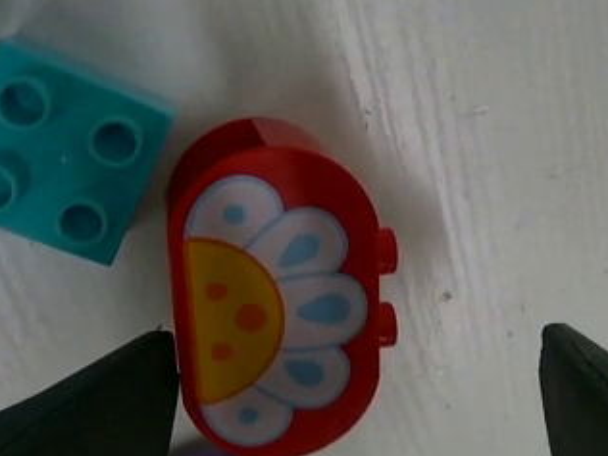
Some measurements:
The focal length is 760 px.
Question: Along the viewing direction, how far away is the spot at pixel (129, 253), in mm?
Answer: approximately 165 millimetres

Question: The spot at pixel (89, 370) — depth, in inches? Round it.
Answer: approximately 5 inches

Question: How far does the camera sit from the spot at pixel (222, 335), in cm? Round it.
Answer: approximately 14 centimetres

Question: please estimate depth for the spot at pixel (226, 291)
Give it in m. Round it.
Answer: approximately 0.14 metres

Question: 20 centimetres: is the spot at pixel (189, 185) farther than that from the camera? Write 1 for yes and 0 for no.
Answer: 0

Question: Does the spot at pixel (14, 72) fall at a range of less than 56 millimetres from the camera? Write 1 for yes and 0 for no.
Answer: 0

